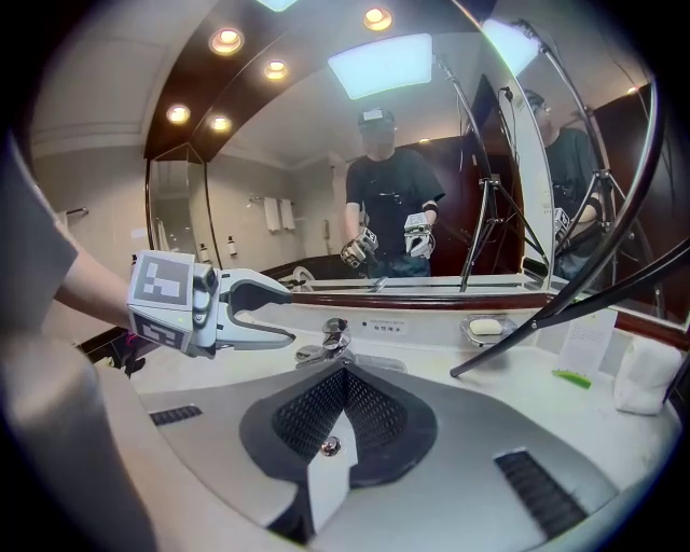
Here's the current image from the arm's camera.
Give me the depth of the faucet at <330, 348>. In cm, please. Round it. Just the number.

30

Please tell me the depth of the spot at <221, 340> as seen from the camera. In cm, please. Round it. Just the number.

15

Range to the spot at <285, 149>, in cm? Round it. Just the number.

153

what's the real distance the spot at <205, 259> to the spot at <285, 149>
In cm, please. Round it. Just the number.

147

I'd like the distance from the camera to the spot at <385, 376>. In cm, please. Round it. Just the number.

9

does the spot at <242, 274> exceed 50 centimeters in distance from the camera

no

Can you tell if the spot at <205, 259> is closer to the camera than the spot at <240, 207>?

yes

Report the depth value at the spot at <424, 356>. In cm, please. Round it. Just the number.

32

